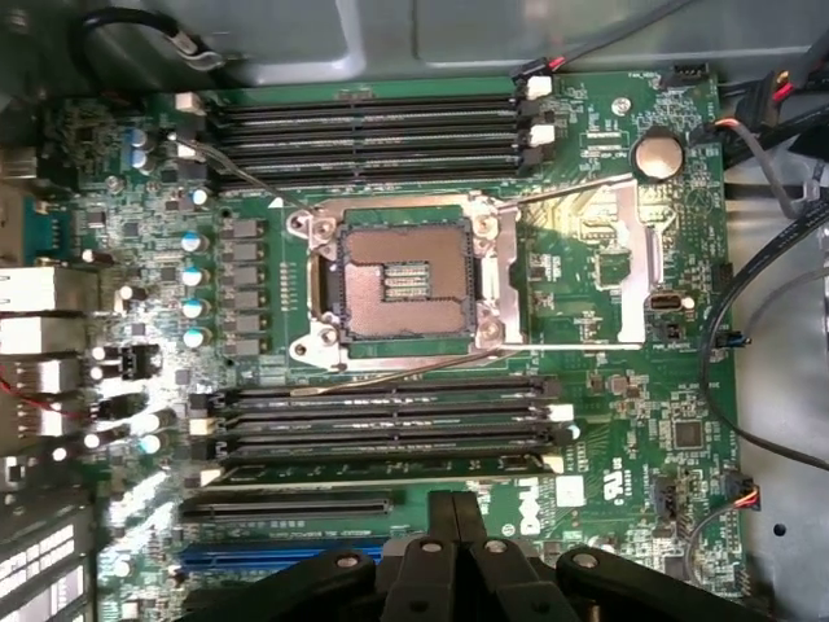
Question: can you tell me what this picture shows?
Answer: a black gripper reaches in over a green dell computer motherboard in a metal case, with an open processor socket and black memory slots above and below it.

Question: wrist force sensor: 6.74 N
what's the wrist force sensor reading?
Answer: the wrist force sensor reads 6.74 N.

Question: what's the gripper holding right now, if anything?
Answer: nothing that can be seen

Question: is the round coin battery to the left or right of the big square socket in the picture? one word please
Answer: right

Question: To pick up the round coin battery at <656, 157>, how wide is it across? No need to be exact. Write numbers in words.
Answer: twenty-three millimetres

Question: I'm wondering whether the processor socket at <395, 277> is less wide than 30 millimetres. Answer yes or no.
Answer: no

